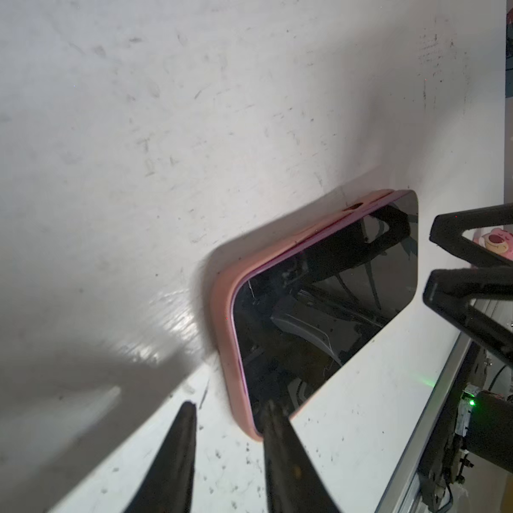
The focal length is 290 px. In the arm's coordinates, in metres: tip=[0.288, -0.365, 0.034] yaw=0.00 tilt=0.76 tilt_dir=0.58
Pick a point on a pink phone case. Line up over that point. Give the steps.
Pink phone case: pixel (292, 244)
Where the gripper would land: (192, 389)
Error right in the picture ≈ 0.040 m
Error up in the picture ≈ 0.051 m
Picture right, in the arm's axes = (cos(yaw), sin(yaw)) = (cos(0.00), sin(0.00)) = (1.000, 0.000)
Picture up, in the arm's axes = (-sin(yaw), cos(yaw)) = (0.000, 1.000)
Move = error right · picture right + error up · picture up = 0.040 · (1.000, 0.000) + 0.051 · (0.000, 1.000) = (0.040, 0.051) m
Goal = tip + move = (0.288, -0.365) + (0.040, 0.051) = (0.328, -0.314) m
Distance to move = √(0.040² + 0.051²) = 0.065 m
Lined up before moving (within 0.02 m)? 0.065 ≥ 0.02, so no
